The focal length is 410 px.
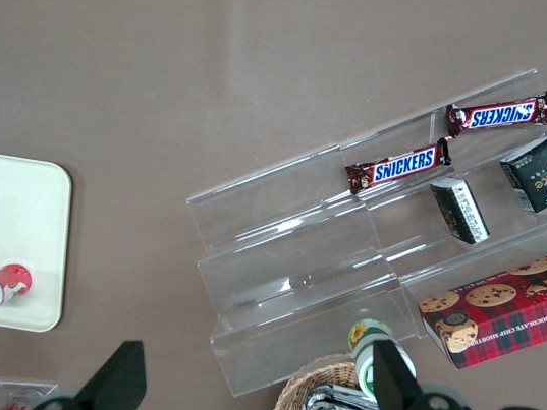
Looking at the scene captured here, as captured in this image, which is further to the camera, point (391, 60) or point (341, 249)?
point (391, 60)

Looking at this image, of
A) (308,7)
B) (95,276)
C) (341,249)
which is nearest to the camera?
(341,249)

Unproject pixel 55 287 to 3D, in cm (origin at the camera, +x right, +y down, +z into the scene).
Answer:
(-32.1, 12.2, 61.2)

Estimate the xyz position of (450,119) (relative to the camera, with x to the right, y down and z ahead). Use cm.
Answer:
(23.7, -11.5, 53.5)

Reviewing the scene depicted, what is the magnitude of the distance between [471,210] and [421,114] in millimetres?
170

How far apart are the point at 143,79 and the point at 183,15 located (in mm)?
104

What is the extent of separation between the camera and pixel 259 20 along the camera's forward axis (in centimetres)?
55.7

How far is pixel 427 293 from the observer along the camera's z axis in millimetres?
554

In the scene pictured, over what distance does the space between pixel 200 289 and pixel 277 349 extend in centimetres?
16.0

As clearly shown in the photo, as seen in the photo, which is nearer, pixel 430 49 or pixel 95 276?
pixel 430 49

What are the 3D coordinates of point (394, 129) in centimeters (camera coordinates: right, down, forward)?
(17.1, -10.6, 56.4)

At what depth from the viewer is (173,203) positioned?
1.944 feet

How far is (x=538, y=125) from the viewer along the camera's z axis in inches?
20.38

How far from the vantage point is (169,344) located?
2.032 ft

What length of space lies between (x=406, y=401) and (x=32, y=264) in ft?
2.103

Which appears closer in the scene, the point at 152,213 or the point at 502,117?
the point at 502,117

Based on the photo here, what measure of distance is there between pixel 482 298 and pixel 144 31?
54.2 centimetres

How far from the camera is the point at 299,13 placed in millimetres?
554

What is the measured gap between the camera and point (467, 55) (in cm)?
55.3

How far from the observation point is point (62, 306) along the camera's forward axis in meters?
0.617

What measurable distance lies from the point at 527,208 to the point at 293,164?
300mm

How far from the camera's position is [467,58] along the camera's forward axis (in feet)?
1.814

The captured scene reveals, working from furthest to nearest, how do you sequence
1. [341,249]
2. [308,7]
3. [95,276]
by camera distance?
[95,276] → [308,7] → [341,249]
